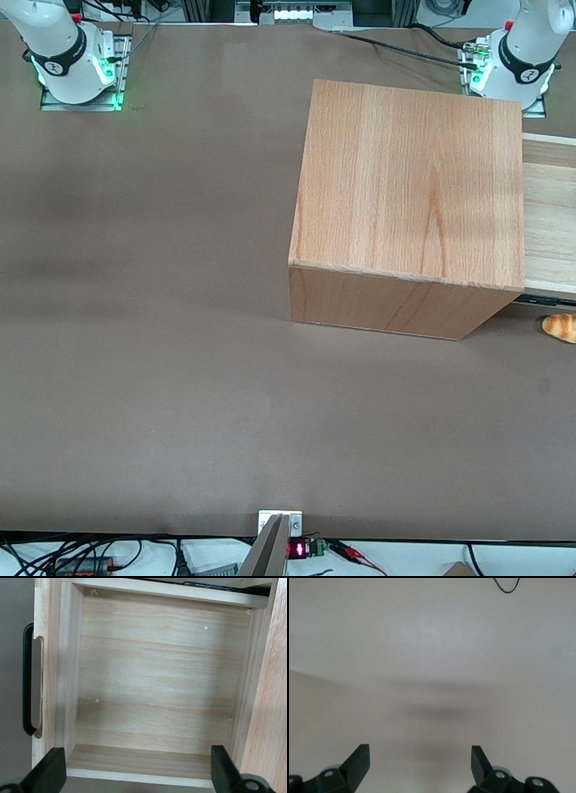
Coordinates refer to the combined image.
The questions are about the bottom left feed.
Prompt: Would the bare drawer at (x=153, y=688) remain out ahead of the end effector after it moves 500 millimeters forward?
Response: no

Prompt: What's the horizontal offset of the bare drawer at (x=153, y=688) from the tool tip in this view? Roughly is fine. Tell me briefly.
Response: Probably 11 millimeters right.

